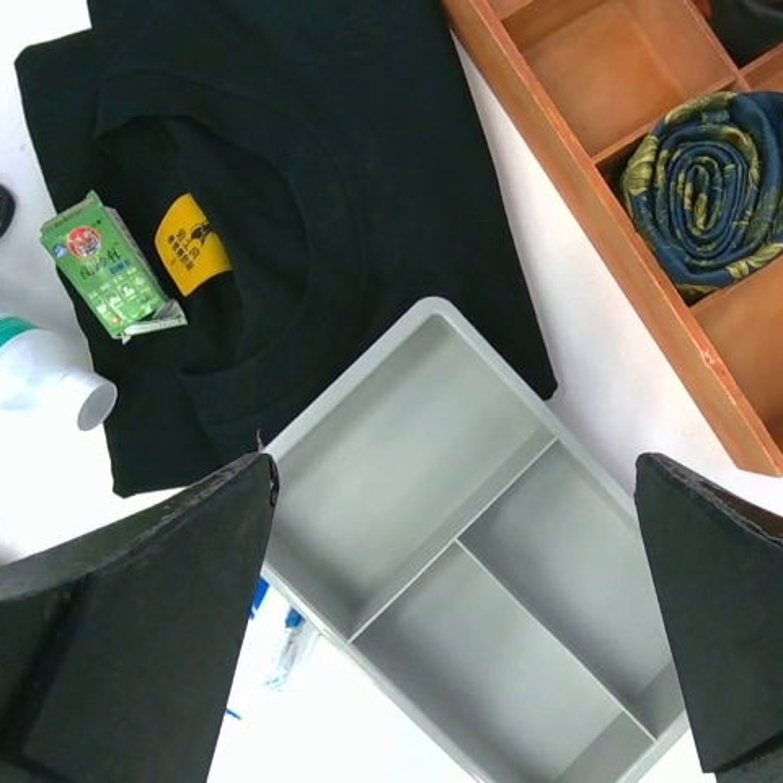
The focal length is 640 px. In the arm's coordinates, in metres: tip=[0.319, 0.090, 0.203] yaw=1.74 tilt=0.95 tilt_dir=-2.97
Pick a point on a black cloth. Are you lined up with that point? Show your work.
Black cloth: at (315, 123)
Where the gripper would land if lowered straight down: (457, 448)
Offset right in the image ≈ -0.071 m
Offset up in the image ≈ 0.164 m
Image right, in the arm's axes = (cos(yaw), sin(yaw)) = (cos(1.74), sin(1.74)) = (-0.168, 0.986)
Image up, in the arm's axes = (-sin(yaw), cos(yaw)) = (-0.986, -0.168)
Move = offset right · image right + offset up · image up = -0.071 · (-0.168, 0.986) + 0.164 · (-0.986, -0.168) = (-0.150, -0.098) m
New position = tip + move = (0.319, 0.090) + (-0.150, -0.098) = (0.169, -0.008) m
Distance to move = √((-0.150)² + (-0.098)²) = 0.179 m
Lined up (within 0.02 m)? 0.179 ≥ 0.02, so no
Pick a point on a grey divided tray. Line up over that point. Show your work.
Grey divided tray: at (488, 635)
Where the gripper would land if lowered straight down: (457, 448)
Offset right in the image ≈ 0.016 m
Offset up in the image ≈ -0.097 m
Image right, in the arm's axes = (cos(yaw), sin(yaw)) = (cos(1.74), sin(1.74)) = (-0.168, 0.986)
Image up, in the arm's axes = (-sin(yaw), cos(yaw)) = (-0.986, -0.168)
Move = offset right · image right + offset up · image up = 0.016 · (-0.168, 0.986) + (-0.097) · (-0.986, -0.168) = (0.093, 0.032) m
New position = tip + move = (0.319, 0.090) + (0.093, 0.032) = (0.412, 0.122) m
Distance to move = √(0.093² + 0.032²) = 0.098 m
Lined up before moving (within 0.02 m)? 0.098 ≥ 0.02, so no
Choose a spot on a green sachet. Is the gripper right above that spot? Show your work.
Green sachet: at (87, 237)
Where the gripper would land if lowered straight down: (457, 448)
Offset right in the image ≈ -0.179 m
Offset up in the image ≈ 0.103 m
Image right, in the arm's axes = (cos(yaw), sin(yaw)) = (cos(1.74), sin(1.74)) = (-0.168, 0.986)
Image up, in the arm's axes = (-sin(yaw), cos(yaw)) = (-0.986, -0.168)
Move = offset right · image right + offset up · image up = -0.179 · (-0.168, 0.986) + 0.103 · (-0.986, -0.168) = (-0.071, -0.194) m
New position = tip + move = (0.319, 0.090) + (-0.071, -0.194) = (0.248, -0.104) m
Distance to move = √((-0.071)² + (-0.194)²) = 0.207 m
Lined up (within 0.02 m)? 0.207 ≥ 0.02, so no
